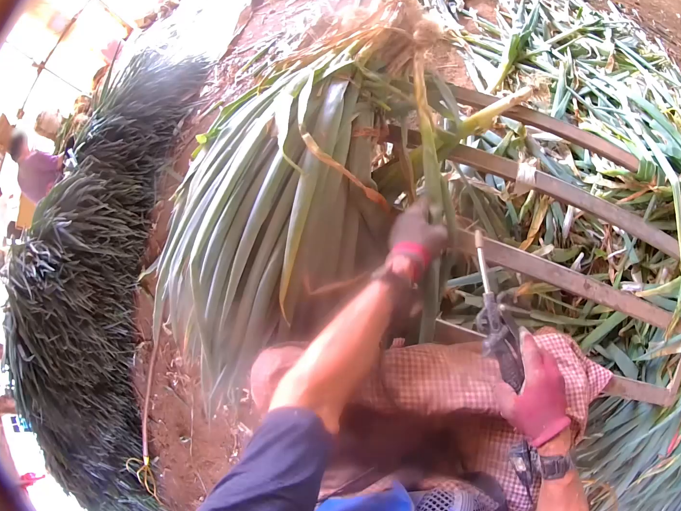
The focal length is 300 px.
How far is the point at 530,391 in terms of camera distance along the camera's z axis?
0.882 feet

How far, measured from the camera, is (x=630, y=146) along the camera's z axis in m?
0.415

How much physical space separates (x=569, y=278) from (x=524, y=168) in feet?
0.763

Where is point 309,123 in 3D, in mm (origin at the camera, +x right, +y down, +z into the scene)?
(-54, -199, 422)

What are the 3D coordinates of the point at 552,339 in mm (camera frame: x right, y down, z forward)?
(338, 142, 376)

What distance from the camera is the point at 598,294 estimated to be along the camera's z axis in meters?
0.391

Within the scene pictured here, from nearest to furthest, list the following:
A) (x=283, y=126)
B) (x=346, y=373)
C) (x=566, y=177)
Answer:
(x=346, y=373), (x=283, y=126), (x=566, y=177)

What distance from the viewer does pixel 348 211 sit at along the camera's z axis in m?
0.461

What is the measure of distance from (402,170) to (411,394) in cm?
37.9

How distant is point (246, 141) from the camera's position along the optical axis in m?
0.439

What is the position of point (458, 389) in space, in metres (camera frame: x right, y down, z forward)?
(0.151, 0.182, 0.344)

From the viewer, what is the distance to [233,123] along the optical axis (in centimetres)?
47.4

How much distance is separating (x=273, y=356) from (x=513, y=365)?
322 millimetres

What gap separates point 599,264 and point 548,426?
0.605 meters

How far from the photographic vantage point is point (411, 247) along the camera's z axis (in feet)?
1.278

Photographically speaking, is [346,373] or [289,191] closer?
[346,373]

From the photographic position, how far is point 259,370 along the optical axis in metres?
0.376

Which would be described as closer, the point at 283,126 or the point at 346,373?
the point at 346,373

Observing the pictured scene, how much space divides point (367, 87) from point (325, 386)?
46.3 centimetres

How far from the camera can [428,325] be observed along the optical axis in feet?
1.510

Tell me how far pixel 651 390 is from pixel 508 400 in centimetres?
44.2

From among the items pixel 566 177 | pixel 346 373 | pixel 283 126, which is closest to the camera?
pixel 346 373
